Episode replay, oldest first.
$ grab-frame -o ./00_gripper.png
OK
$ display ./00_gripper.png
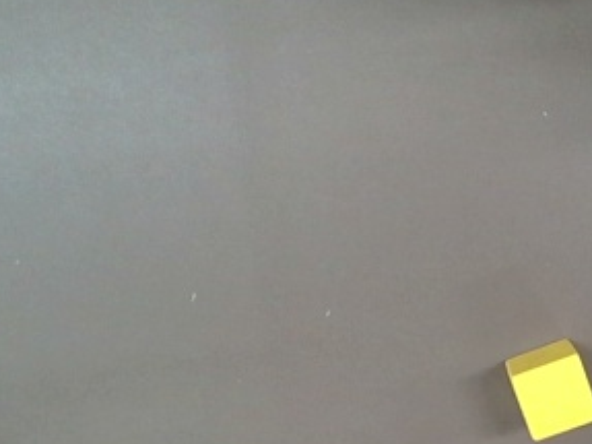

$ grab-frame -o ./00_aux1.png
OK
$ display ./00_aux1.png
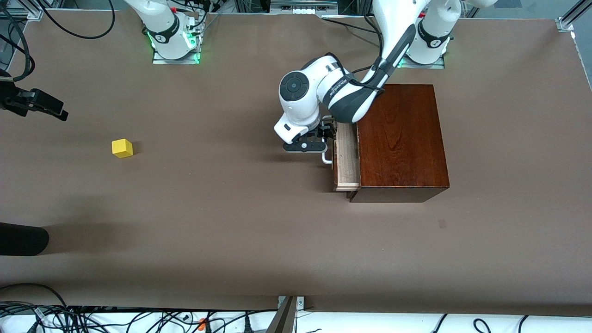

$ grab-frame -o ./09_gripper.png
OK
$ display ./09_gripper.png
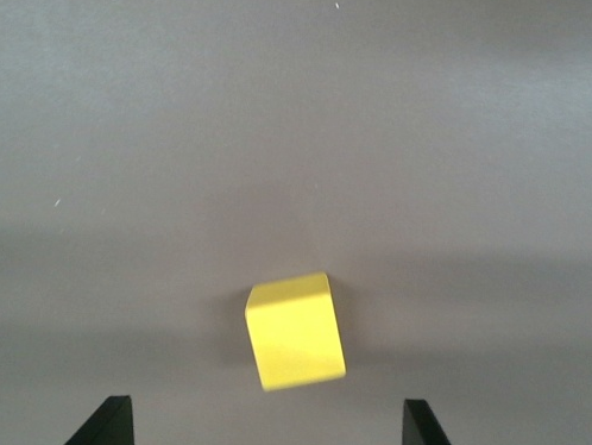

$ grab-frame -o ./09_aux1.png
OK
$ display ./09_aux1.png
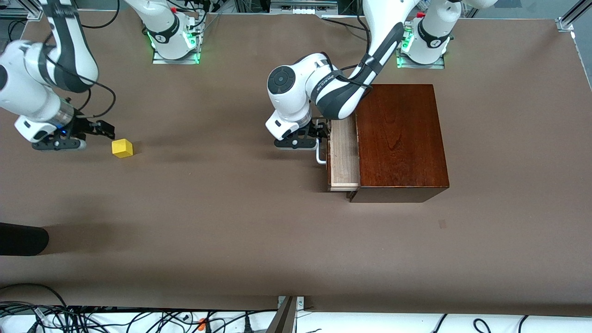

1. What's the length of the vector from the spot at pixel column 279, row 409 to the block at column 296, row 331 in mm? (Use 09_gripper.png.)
The 3D distance between the spot at pixel column 279, row 409 and the block at column 296, row 331 comes to 85 millimeters.
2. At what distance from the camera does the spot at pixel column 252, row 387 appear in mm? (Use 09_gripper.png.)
The distance between the lens and the spot at pixel column 252, row 387 is 308 millimeters.
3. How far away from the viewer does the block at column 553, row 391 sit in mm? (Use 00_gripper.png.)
Along the camera's viewing axis, the block at column 553, row 391 is 516 millimeters out.
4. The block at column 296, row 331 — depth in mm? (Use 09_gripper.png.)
From the look of it, the block at column 296, row 331 is 258 millimeters from the camera.
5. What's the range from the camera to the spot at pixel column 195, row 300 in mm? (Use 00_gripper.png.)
Relative to the camera, the spot at pixel column 195, row 300 sits at a depth of 601 millimeters.
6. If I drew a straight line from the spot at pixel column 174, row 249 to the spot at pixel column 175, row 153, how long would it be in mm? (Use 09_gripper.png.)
The straight-line distance between the spot at pixel column 174, row 249 and the spot at pixel column 175, row 153 is 60 millimeters.
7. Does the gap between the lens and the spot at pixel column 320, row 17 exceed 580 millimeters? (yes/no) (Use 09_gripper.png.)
no
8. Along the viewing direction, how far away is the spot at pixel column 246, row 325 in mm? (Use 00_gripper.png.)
From the look of it, the spot at pixel column 246, row 325 is 595 millimeters from the camera.
